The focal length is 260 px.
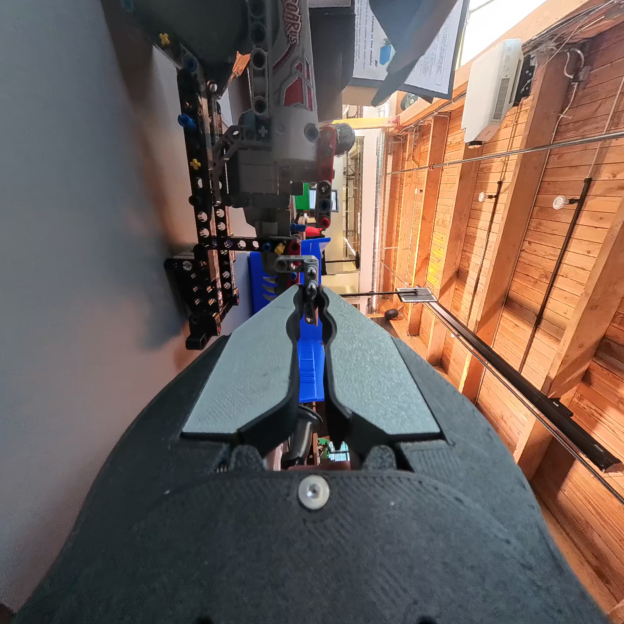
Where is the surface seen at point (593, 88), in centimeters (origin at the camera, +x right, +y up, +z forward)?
(256.0, 202.8, 238.0)

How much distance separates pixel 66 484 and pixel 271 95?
164 mm

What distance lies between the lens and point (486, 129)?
2.60m

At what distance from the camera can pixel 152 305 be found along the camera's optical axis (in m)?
0.13

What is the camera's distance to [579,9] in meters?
1.95

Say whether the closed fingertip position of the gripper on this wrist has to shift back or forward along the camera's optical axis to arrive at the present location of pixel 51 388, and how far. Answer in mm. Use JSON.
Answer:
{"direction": "back", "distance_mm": 76}

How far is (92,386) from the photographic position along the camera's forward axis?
0.298 feet

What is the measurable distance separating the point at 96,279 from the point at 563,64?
4.20 meters

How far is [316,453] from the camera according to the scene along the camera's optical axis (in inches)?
110.40

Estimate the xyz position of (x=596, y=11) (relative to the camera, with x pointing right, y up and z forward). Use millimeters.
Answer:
(2091, 2203, 1922)

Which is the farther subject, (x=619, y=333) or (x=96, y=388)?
(x=619, y=333)

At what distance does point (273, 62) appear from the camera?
112mm

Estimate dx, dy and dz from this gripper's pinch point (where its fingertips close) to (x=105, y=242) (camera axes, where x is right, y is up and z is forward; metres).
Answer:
(-0.078, 0.012, -0.053)

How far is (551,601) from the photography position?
1.52 inches

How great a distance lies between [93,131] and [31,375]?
87 millimetres

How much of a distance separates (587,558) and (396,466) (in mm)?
4485

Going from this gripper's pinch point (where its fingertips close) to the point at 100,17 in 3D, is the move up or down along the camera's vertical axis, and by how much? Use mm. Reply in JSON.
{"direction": "up", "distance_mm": 101}

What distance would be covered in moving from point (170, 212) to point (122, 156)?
0.04 m

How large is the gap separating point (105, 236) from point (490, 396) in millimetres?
5007

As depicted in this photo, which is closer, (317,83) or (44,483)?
(44,483)

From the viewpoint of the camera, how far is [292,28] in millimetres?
108

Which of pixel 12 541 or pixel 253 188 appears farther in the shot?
pixel 253 188

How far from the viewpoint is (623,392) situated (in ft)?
7.36

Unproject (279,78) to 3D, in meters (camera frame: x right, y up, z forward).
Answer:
(-0.014, 0.102, 0.115)

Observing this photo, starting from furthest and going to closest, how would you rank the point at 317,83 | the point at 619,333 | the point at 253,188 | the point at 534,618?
the point at 619,333
the point at 317,83
the point at 253,188
the point at 534,618

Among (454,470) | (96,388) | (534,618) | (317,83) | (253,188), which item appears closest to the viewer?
(534,618)

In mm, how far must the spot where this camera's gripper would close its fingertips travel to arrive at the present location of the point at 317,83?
370
